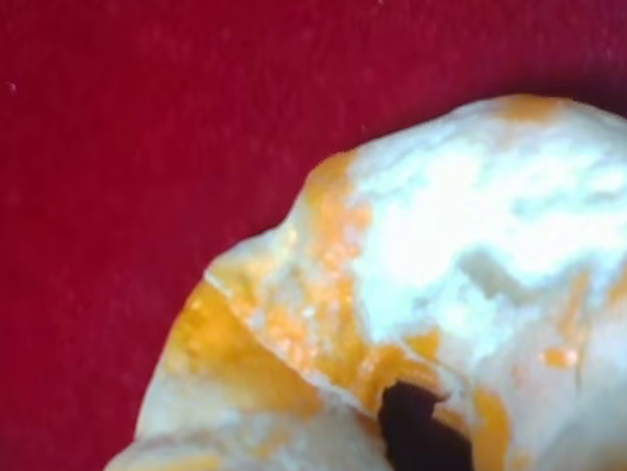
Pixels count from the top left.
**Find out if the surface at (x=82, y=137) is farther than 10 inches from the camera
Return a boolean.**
false

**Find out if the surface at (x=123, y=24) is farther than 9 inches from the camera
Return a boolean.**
false

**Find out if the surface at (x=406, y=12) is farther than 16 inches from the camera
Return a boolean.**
false

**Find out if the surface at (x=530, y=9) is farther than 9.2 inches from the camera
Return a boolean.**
false

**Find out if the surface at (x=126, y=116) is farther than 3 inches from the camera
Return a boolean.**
true

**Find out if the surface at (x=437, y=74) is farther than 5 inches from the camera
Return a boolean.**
true

